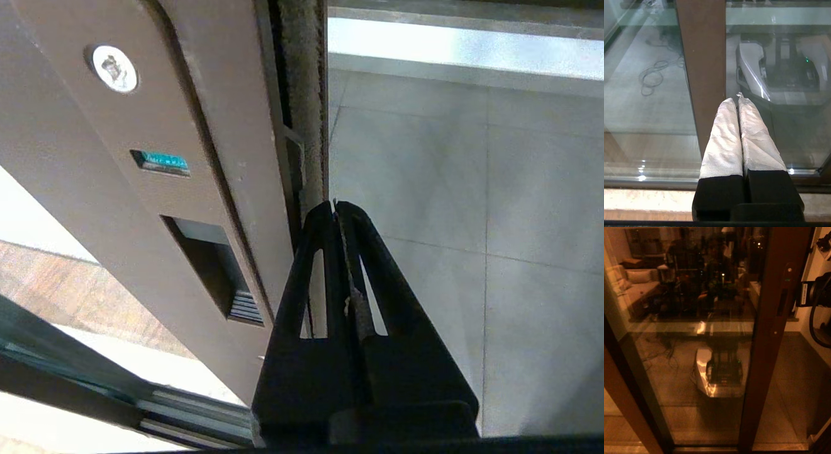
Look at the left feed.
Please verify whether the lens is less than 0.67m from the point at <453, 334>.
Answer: No
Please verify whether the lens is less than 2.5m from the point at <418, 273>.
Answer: Yes
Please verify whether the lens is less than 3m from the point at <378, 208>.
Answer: Yes
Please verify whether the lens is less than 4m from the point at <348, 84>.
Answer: Yes
